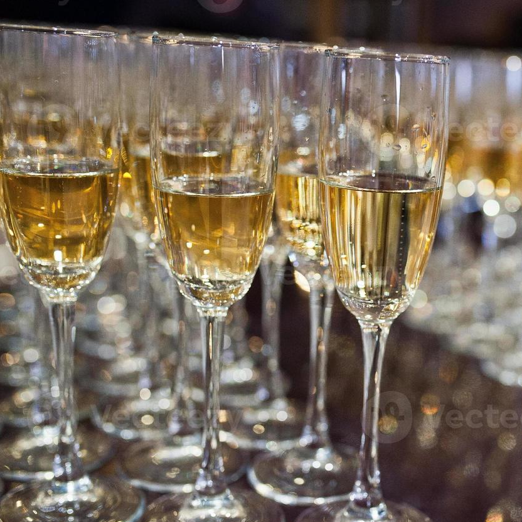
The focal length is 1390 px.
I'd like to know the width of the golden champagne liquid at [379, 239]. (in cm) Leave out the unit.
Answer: 4.5
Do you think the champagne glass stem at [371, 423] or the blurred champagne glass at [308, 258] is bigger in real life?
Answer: blurred champagne glass
